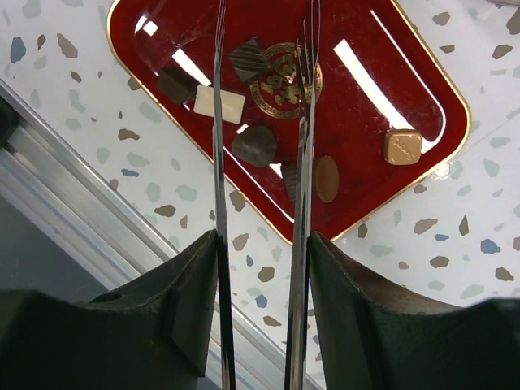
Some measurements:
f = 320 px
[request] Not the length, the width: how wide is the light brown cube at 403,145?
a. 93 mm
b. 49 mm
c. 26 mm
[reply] c.
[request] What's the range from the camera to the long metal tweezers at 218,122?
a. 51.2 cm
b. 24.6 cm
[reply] b.
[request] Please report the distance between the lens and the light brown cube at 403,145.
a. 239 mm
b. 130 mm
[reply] a.
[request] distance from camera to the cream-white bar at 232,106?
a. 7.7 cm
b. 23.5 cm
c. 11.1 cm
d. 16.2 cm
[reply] b.
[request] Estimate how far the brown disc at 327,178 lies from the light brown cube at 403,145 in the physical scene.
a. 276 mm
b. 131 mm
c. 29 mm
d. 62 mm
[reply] d.
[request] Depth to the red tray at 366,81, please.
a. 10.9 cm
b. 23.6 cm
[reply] b.
